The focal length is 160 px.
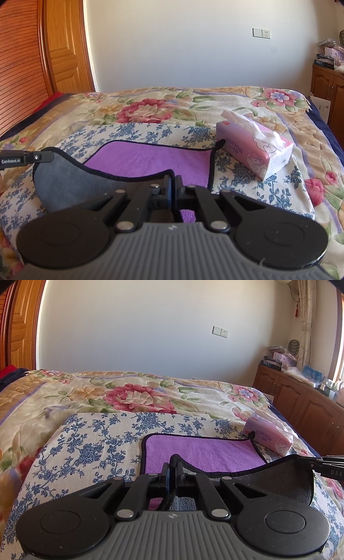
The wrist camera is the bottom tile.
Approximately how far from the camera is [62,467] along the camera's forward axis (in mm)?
223

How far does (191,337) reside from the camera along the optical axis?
4.543 feet

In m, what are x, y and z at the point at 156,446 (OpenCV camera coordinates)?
(-0.036, 0.035, 0.326)

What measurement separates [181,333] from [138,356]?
47.8 cm

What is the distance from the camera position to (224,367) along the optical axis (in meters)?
1.598

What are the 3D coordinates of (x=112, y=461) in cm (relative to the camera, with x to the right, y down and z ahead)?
(-11.0, 5.8, 27.0)

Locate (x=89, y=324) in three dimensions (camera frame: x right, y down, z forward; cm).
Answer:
(-80.5, -100.0, 113.8)

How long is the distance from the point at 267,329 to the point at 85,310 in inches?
77.79

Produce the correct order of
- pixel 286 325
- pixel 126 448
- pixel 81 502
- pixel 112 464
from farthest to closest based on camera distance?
pixel 286 325
pixel 126 448
pixel 112 464
pixel 81 502

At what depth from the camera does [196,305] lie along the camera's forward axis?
119.9 centimetres

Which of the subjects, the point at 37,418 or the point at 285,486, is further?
the point at 37,418

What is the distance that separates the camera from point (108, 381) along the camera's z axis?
679mm

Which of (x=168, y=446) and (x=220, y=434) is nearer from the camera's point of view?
(x=168, y=446)

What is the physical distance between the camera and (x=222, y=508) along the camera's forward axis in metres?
0.062

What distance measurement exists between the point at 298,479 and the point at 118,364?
1.611 m

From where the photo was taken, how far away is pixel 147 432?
37.5cm

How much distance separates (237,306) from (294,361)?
0.865 metres

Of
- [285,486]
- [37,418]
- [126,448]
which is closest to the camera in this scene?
[285,486]

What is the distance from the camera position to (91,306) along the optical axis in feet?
3.374

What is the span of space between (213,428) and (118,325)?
1.387m

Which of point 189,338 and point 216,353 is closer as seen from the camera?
point 189,338

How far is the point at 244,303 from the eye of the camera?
119.1 cm

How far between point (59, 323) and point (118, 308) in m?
0.643
